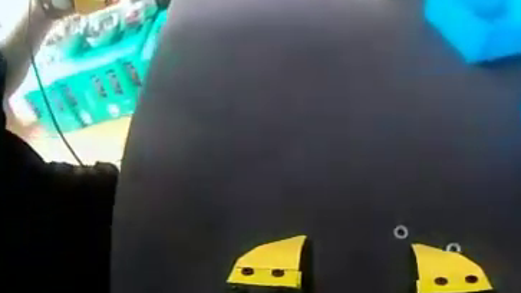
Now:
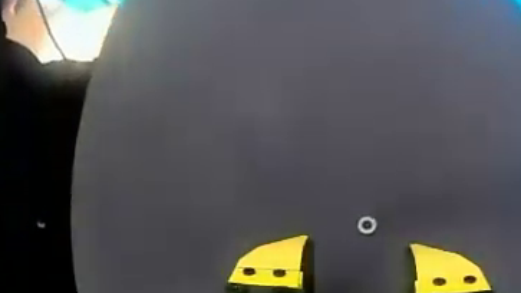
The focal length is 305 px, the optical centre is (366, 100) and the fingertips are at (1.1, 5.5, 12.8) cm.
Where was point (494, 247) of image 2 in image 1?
[485, 237]
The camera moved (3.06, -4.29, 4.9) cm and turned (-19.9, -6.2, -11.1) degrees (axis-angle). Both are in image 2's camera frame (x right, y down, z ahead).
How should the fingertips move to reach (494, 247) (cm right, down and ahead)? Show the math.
Same point in image 1: (485, 237)
Lens distortion: significant, but it mostly cancels in the depth
Corrected for the turn = (485, 237) rotated by (19.9, 6.2, 11.1) degrees = (493, 148)
Shift in y = 148 - 247 = -99 px
Pixels from centre = 148 - 100 = 48 px
Depth = (focal length * move down - pixels from centre * move ahead) / shift = (305 * (-4.29) - 48 * 4.9) / (-99) = (-1308.45 - 235.2) / (-99) = -1543.65 / (-99) = 15.6 cm
Right of the camera ~ 7.7 cm
Down from the camera ~ 8.8 cm
Offset = (right, down, depth) - fingertips = (7.7, 8.8, 15.6) - (1.1, 5.5, 12.8) = (6.6, 3.3, 2.8) cm
If I closed now, would that point be between the fingertips? no
